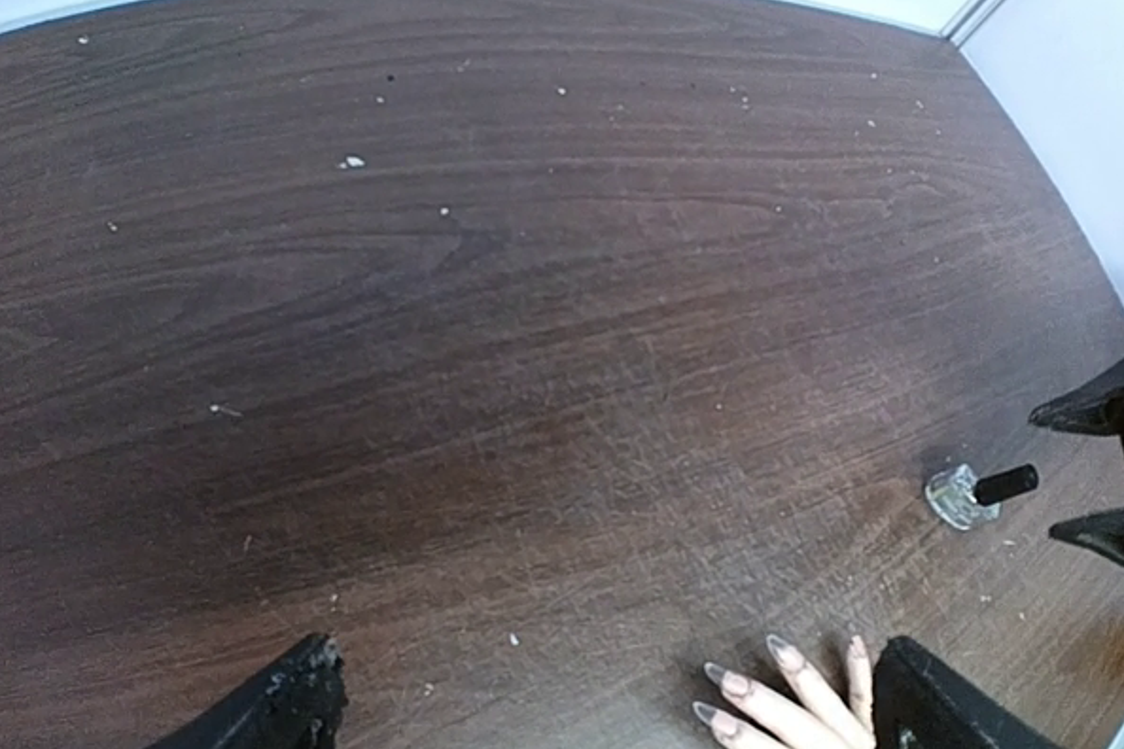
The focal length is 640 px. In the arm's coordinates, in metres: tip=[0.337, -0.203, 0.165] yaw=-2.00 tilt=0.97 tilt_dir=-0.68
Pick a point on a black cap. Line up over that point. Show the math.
Black cap: at (1013, 483)
Going straight down, the gripper lands at: (474, 670)
Error right in the picture ≈ 0.264 m
Error up in the picture ≈ 0.079 m
Picture right, in the arm's axes = (cos(yaw), sin(yaw)) = (cos(-2.00), sin(-2.00)) = (-0.416, -0.909)
Picture up, in the arm's axes = (-sin(yaw), cos(yaw)) = (0.909, -0.416)
Move = error right * picture right + error up * picture up = 0.264 * (-0.416, -0.909) + 0.079 * (0.909, -0.416) = (-0.038, -0.273) m
Goal = tip + move = (0.337, -0.203) + (-0.038, -0.273) = (0.299, -0.476) m
Length of the move = sqrt((-0.038)^2 + (-0.273)^2) = 0.276 m
Lined up already (within 0.02 m)? 0.276 >= 0.02, so no
